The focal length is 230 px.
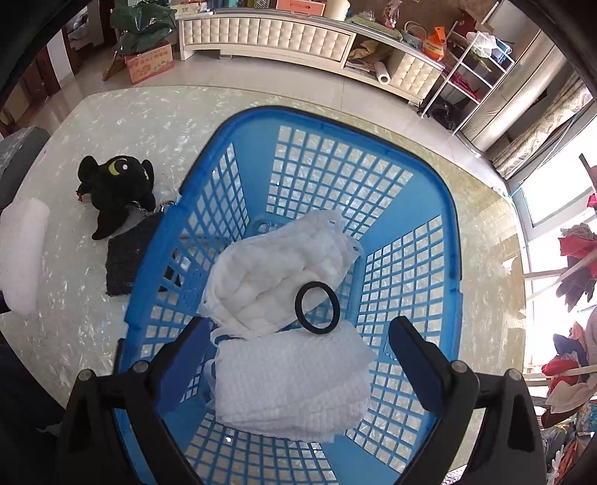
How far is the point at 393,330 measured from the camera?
100 millimetres

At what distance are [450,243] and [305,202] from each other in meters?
0.14

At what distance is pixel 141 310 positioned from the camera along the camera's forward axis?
83mm

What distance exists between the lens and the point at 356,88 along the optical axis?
1.13m

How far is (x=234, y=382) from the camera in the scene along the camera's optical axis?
0.15 m

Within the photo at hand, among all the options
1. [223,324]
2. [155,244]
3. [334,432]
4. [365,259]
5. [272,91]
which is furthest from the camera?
[272,91]

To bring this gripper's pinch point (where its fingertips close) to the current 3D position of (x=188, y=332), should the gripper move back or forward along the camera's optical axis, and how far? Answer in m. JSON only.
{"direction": "back", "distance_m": 0.042}

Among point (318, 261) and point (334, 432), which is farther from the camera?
point (318, 261)

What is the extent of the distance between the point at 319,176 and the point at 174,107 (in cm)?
31.9

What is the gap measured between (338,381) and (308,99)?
1241 millimetres

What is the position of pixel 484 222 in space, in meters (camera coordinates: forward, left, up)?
(0.337, -0.358, 0.062)

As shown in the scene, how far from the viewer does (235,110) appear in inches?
12.08

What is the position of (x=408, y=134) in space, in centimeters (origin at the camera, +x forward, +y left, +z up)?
(107.8, -62.1, 68.5)

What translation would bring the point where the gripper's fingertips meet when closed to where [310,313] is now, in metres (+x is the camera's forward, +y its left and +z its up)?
(0.093, -0.008, -0.022)

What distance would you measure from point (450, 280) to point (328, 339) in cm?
11.2

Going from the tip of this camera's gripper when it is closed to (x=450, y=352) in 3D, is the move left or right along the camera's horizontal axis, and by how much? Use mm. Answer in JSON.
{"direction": "right", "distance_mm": 88}

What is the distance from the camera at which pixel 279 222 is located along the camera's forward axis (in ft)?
0.81

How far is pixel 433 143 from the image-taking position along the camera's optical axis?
1112mm

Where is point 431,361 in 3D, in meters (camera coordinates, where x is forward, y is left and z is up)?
(0.068, -0.048, -0.040)

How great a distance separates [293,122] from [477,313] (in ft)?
1.17

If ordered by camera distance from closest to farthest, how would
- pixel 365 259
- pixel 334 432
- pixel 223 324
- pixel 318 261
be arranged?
pixel 334 432 → pixel 223 324 → pixel 318 261 → pixel 365 259

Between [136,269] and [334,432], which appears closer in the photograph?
[334,432]

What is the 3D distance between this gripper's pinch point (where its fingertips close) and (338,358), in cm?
7.2

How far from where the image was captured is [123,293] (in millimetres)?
184

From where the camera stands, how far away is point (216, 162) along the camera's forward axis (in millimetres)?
122

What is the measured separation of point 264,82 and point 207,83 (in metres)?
0.32
